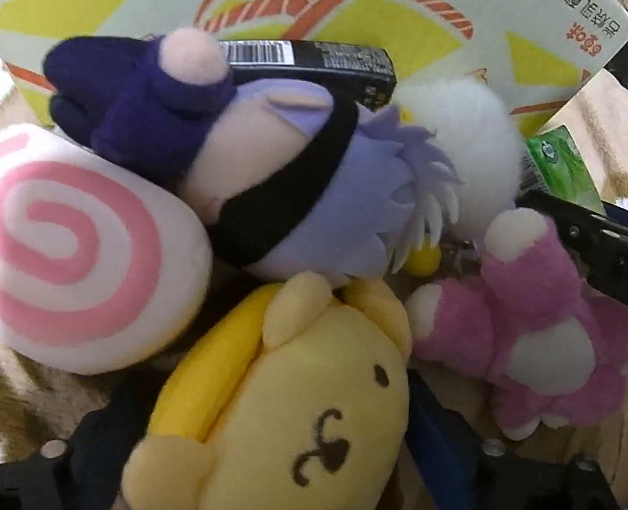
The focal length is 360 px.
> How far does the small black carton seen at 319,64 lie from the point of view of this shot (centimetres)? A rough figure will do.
10 cm.
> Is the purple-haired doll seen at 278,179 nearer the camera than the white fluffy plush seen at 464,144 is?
Yes.
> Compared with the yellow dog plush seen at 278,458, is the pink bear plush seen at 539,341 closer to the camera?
No.
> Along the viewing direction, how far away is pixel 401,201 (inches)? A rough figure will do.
3 in.
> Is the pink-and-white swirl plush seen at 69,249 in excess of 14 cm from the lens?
No.
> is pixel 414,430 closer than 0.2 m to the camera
Yes.
